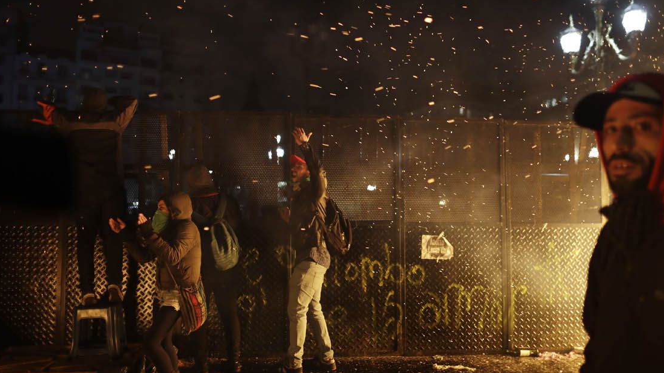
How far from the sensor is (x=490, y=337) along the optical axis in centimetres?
738

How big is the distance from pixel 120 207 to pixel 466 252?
4923 millimetres

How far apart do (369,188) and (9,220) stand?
509cm

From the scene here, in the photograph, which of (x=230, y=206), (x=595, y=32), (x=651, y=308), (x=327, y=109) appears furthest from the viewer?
(x=327, y=109)

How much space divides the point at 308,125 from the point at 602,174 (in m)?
4.55

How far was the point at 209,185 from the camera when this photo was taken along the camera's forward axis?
6.32 meters

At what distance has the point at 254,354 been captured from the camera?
7058 mm

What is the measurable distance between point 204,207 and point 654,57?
16.8 m

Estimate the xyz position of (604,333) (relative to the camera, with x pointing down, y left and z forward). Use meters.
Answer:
(0.60, -1.11, 2.01)

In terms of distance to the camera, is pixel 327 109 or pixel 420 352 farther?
pixel 327 109

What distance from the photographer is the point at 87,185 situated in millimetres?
6236

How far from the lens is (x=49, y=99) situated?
6717mm

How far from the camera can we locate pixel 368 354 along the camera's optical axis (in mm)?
7225

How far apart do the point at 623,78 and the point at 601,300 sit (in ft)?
3.39

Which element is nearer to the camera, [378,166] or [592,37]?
[378,166]

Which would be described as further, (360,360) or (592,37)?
(592,37)

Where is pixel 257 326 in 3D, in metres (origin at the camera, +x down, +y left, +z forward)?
(2.00, 1.06, 7.07)

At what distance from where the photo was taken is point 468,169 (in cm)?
752

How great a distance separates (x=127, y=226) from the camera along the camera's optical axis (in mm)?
6374

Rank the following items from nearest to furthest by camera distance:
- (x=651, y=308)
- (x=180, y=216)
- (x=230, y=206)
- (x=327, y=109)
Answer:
(x=651, y=308)
(x=180, y=216)
(x=230, y=206)
(x=327, y=109)

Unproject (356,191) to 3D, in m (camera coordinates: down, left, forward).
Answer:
(0.08, -0.37, 7.34)

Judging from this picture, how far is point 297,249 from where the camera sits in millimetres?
6597

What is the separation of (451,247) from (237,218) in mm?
3197
